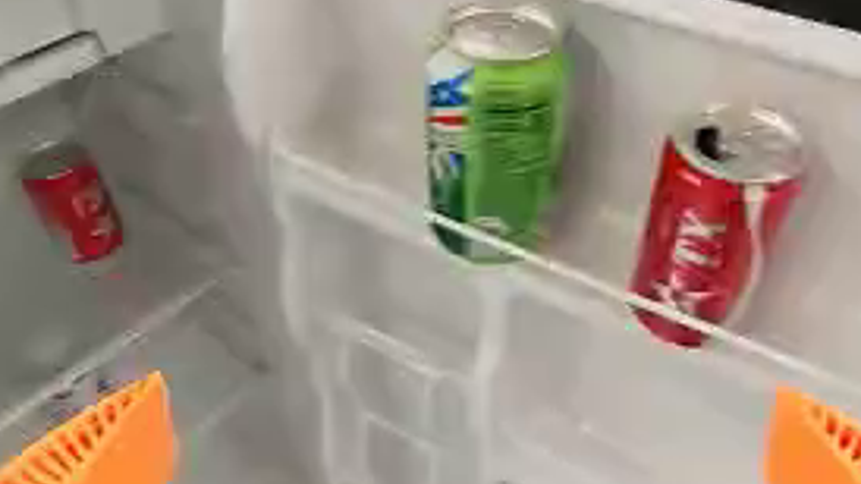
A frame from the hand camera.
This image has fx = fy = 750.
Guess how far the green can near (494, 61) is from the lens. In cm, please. Approx. 31.0 cm.
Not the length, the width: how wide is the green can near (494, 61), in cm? Approx. 6.0 cm.
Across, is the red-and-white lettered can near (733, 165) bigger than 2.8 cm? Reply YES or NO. YES.
